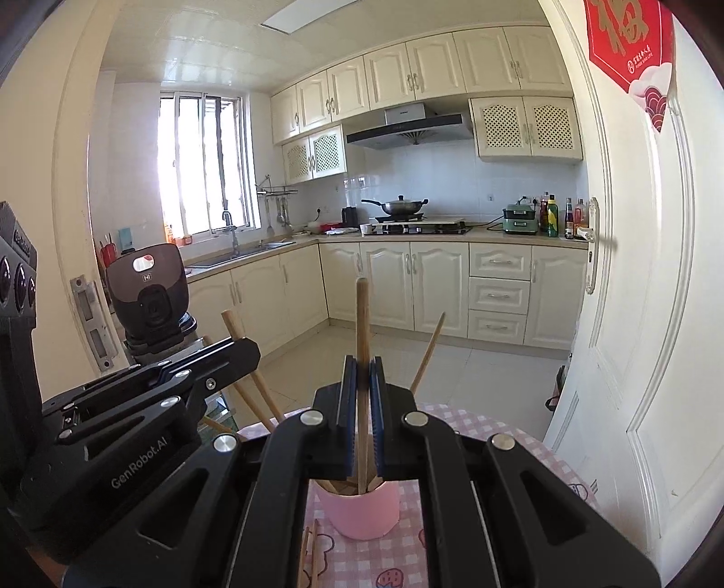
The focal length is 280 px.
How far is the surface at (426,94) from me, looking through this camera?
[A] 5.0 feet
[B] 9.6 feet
[A] 5.0 feet

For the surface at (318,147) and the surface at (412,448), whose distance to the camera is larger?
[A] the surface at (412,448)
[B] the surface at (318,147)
[B] the surface at (318,147)

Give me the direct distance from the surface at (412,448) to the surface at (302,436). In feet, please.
0.1 feet.

